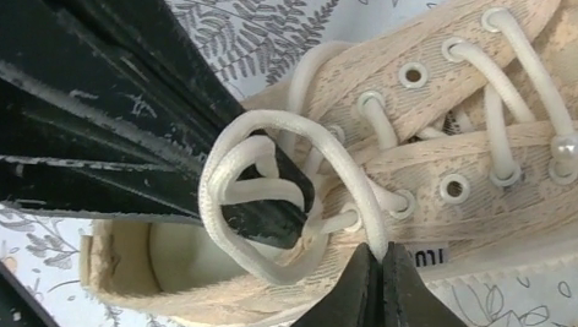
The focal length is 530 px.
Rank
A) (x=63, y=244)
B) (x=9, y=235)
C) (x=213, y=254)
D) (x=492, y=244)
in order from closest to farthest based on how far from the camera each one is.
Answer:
(x=492, y=244), (x=213, y=254), (x=63, y=244), (x=9, y=235)

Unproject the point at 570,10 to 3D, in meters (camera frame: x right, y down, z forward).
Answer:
(0.088, -0.049, 0.156)

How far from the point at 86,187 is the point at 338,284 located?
8.1 centimetres

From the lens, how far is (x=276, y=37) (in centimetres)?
25.9

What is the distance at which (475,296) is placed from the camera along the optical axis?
19.3cm

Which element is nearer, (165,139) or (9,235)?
(165,139)

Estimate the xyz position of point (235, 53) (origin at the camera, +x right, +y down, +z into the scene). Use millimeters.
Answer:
(-25, -53, 269)

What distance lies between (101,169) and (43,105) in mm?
22

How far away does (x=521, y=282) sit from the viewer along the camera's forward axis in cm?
18.5

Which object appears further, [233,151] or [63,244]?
[63,244]

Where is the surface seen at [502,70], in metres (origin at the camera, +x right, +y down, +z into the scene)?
(0.064, -0.028, 0.152)

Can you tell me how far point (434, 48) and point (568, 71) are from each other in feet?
0.149

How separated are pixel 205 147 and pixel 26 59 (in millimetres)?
38

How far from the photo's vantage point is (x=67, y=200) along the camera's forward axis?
0.504 feet

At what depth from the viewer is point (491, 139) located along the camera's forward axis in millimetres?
143

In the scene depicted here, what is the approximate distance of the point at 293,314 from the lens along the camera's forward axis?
0.556ft

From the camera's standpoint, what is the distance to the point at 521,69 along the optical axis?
0.150 meters

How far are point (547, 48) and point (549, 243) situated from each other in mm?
65

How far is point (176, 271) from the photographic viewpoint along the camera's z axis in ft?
0.680

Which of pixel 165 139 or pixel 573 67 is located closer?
pixel 165 139

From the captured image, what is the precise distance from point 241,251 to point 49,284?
209 mm

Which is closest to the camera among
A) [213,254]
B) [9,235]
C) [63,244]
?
[213,254]

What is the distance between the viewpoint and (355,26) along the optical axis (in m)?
0.239
